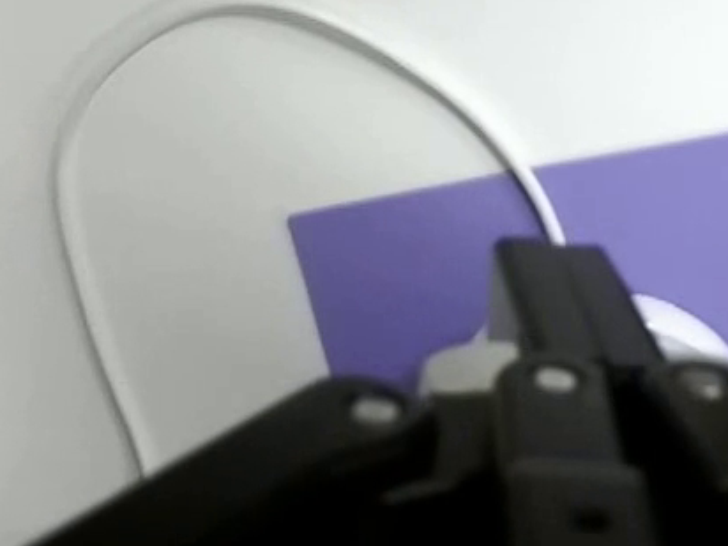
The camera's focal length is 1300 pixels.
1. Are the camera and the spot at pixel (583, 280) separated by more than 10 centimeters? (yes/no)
yes
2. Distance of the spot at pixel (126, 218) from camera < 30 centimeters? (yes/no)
no
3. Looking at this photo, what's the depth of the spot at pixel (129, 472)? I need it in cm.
I'd estimate 66.5 centimeters.
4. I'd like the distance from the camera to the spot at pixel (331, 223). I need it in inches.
Approximately 23.2 inches.
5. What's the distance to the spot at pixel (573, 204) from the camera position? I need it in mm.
Roughly 576 millimeters.
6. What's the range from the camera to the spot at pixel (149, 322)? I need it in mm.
It's about 621 millimeters away.
